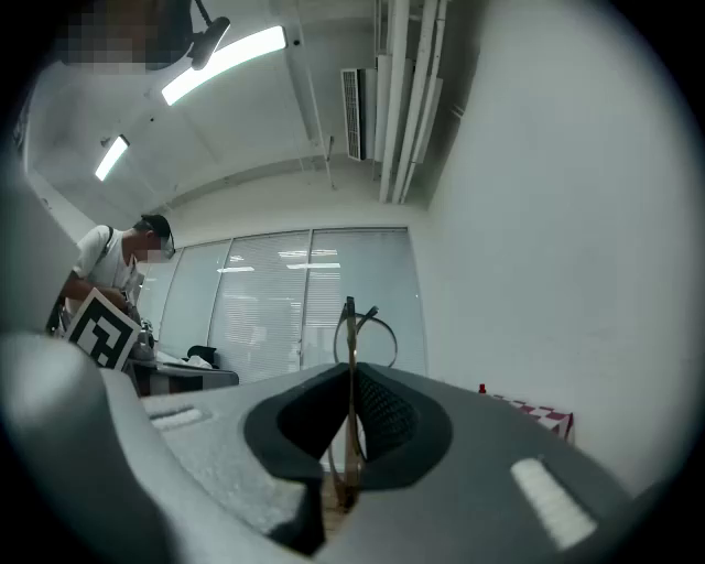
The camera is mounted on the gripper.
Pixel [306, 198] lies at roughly 1.97 meters from the camera.
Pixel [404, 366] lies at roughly 1.28 meters from the camera.
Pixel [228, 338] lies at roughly 1.43 meters from the camera.
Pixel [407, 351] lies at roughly 1.32 meters from the camera.
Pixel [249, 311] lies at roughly 1.52 meters from the camera.
